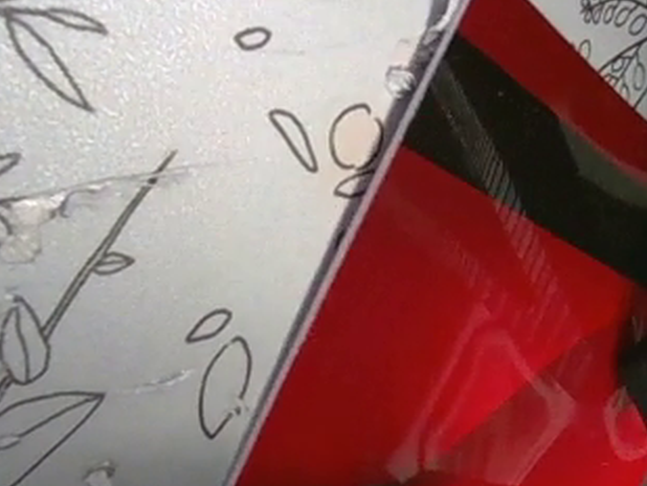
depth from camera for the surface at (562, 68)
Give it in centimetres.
9.2 cm
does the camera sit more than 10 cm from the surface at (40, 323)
no
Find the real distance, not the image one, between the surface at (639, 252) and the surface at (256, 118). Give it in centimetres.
6.5 cm
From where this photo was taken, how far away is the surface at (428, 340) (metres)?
0.092 m
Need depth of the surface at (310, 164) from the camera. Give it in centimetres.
7.5 cm
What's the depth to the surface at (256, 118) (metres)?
0.070 m
